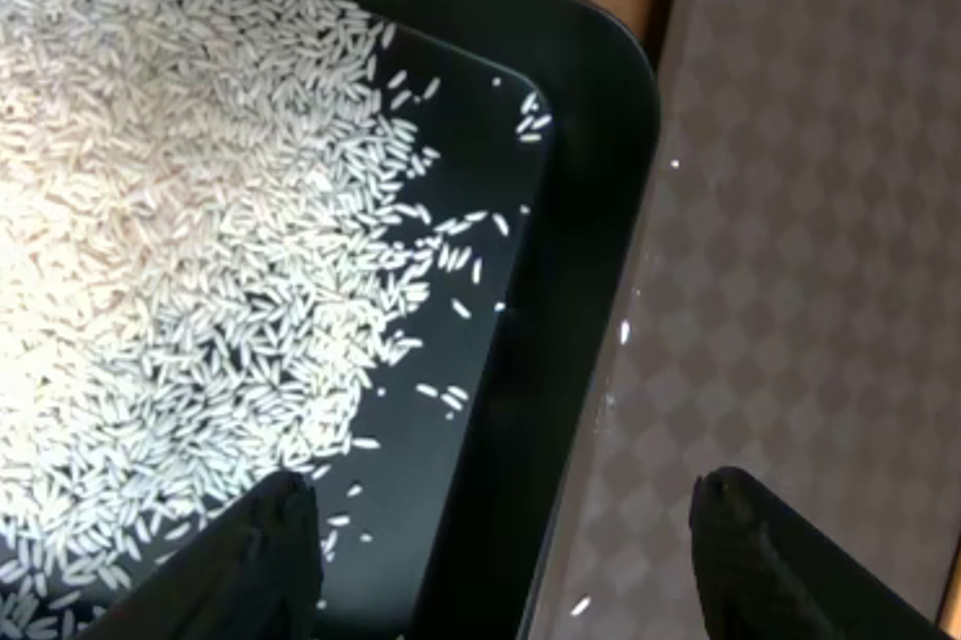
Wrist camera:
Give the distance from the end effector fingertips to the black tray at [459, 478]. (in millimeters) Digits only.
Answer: 140
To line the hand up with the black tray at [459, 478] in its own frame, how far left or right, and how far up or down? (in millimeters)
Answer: left 10 / down 93
